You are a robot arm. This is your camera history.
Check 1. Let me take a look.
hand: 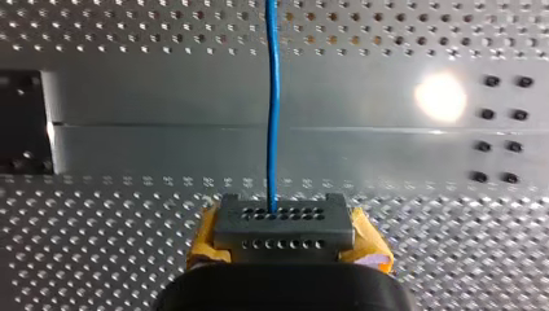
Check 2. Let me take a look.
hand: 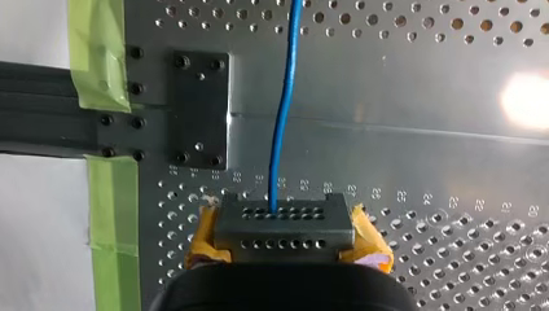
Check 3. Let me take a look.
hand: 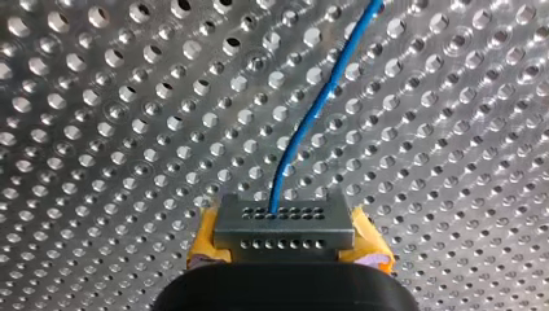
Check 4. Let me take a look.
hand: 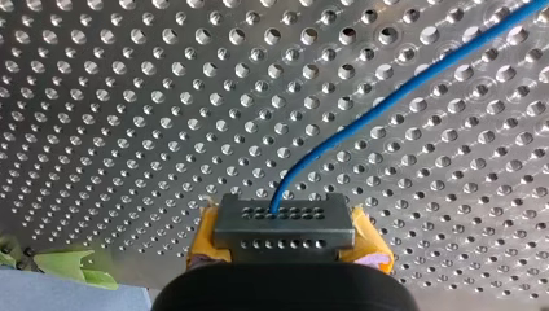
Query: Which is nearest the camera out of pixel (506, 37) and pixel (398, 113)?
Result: Pixel (506, 37)
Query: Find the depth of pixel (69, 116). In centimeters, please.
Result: 28.0 cm
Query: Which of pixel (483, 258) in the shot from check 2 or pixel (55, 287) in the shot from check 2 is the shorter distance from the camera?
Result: Pixel (483, 258) in the shot from check 2
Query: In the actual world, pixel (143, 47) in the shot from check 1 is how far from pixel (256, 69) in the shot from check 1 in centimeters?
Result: 10.6 cm
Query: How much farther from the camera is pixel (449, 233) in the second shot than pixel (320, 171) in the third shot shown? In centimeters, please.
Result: 7.8 cm
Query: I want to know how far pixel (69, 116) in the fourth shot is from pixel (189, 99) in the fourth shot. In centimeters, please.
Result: 9.6 cm
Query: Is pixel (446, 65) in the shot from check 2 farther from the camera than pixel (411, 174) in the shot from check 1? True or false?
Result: False
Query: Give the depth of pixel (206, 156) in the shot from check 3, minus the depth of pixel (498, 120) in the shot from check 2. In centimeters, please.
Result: -5.8 cm
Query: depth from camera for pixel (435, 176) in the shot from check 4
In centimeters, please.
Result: 25.2 cm
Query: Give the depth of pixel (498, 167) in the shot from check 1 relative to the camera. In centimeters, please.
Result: 37.9 cm
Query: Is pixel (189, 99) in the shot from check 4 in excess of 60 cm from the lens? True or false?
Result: False
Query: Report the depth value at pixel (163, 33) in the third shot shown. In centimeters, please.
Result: 19.1 cm
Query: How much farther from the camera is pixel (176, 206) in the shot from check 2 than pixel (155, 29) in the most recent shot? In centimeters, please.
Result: 13.6 cm
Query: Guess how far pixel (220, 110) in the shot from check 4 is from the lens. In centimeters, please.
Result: 25.1 cm
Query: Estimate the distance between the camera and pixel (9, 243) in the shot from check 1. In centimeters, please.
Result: 40.7 cm
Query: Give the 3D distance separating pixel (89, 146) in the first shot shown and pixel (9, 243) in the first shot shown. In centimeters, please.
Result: 14.0 cm
